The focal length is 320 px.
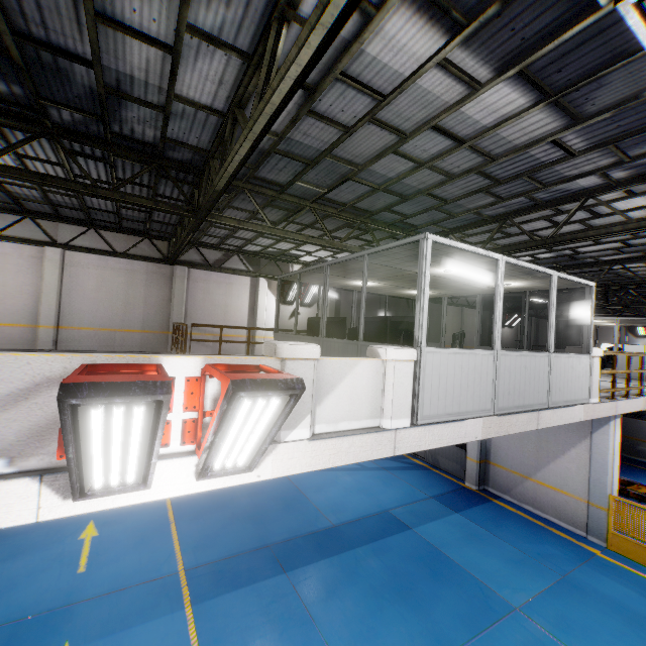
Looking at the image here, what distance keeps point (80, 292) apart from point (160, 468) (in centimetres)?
1258

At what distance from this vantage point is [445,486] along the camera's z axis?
12.2 metres

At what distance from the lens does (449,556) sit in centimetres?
827

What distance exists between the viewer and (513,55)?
4070 millimetres

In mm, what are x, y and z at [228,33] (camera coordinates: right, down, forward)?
(-1178, -3609, 4031)

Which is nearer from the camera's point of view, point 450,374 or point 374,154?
point 450,374

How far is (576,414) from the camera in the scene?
764 cm

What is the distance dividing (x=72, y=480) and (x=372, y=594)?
277 inches

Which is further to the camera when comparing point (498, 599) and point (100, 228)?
point (100, 228)

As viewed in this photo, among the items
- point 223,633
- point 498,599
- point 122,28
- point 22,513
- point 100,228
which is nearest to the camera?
point 22,513

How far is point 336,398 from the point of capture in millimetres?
4363

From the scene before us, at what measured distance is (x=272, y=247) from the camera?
1455 centimetres

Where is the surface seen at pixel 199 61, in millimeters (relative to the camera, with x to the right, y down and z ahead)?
(-1715, -3633, 4480)

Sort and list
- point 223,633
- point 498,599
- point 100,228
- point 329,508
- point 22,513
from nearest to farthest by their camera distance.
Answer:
point 22,513
point 223,633
point 498,599
point 329,508
point 100,228

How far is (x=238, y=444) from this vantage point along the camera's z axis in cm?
305

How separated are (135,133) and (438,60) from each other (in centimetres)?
562

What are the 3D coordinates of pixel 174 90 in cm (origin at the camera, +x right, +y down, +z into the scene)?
(-230, -359, 498)

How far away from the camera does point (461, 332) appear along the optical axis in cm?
695

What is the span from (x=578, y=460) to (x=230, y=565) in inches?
403

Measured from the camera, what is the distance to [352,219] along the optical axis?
32.3 feet

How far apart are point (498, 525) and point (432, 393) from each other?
775cm

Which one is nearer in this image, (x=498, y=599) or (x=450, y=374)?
(x=450, y=374)

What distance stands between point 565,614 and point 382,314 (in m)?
15.0
